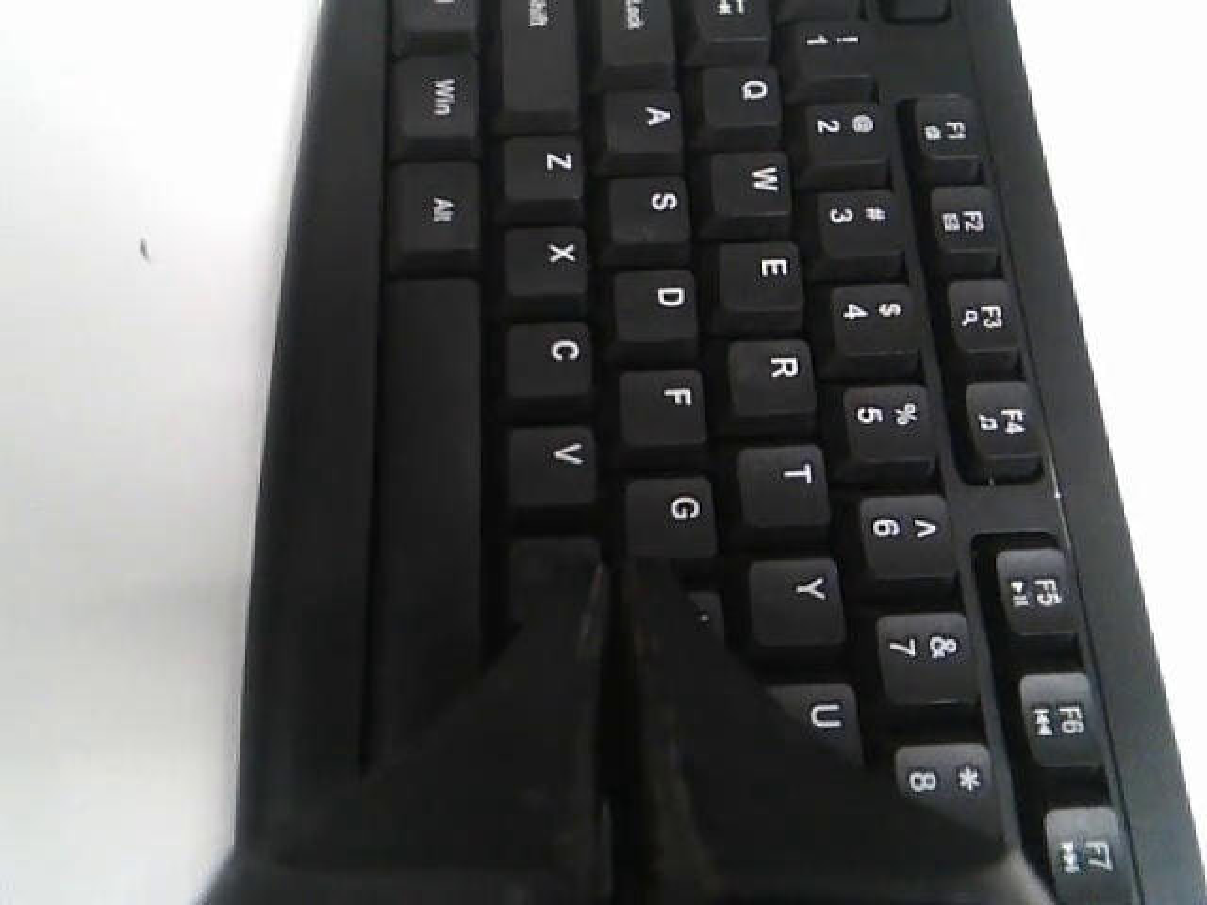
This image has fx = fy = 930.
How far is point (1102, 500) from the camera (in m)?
0.156
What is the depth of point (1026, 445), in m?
0.156
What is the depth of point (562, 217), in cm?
17.1
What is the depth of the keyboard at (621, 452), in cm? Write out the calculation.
Actual size ≈ 14.4 cm
Opposite edges: (266, 452), (1107, 452)
Apparent size = 1107 - 266 = 841 px
Depth = focal length × actual size / apparent size = 930 × 14.4 / 841 = 15.9 cm
